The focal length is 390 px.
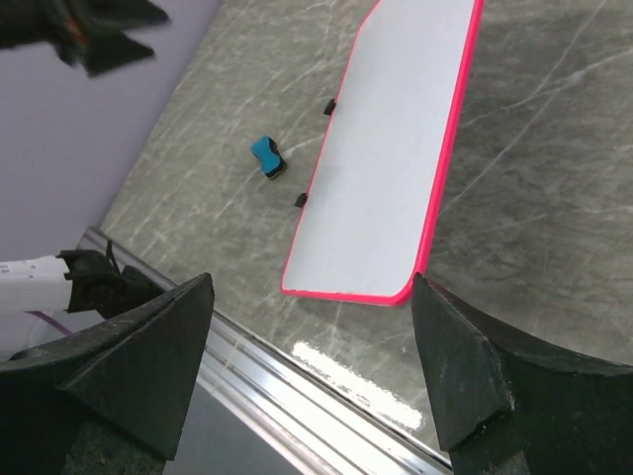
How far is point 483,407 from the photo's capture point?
82 millimetres

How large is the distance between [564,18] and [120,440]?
0.589 m

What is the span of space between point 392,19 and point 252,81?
342mm

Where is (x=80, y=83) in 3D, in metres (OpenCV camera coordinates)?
(-0.462, -0.288, 0.727)

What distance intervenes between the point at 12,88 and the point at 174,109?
26.8cm

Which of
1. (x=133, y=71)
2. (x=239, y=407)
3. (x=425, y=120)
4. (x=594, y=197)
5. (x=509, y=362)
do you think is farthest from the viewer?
(x=133, y=71)

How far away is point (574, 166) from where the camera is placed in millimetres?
404

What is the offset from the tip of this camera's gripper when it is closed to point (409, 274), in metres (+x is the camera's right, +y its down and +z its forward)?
(0.057, 0.005, 0.087)

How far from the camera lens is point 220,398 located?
51.9cm

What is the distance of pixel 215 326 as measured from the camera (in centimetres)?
55.9

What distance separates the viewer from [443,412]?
10.9 centimetres

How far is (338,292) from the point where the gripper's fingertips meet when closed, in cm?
17.2

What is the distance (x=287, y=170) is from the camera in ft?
1.961

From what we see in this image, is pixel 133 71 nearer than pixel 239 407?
No

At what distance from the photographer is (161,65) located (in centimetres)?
82.8

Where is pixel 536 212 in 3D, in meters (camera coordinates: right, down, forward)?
(0.224, -0.025, 0.407)

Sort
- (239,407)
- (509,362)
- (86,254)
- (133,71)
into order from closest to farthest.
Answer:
(509,362)
(239,407)
(86,254)
(133,71)

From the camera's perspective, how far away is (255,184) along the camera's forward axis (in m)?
0.621

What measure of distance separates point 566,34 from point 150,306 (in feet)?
1.791

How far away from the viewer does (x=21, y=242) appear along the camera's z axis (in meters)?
0.733

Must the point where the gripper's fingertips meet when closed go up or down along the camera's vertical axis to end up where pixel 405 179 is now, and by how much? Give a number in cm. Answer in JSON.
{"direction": "up", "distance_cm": 6.0}

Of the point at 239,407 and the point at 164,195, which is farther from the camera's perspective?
the point at 164,195

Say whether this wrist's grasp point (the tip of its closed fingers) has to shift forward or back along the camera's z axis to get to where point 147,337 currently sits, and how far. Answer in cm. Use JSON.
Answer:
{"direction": "back", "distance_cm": 5.4}

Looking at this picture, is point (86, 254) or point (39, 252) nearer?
point (86, 254)

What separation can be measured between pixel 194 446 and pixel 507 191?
1.671 ft

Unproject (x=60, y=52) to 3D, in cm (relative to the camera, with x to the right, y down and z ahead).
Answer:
(-26.2, -18.2, 38.2)

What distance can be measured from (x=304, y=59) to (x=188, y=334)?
635mm
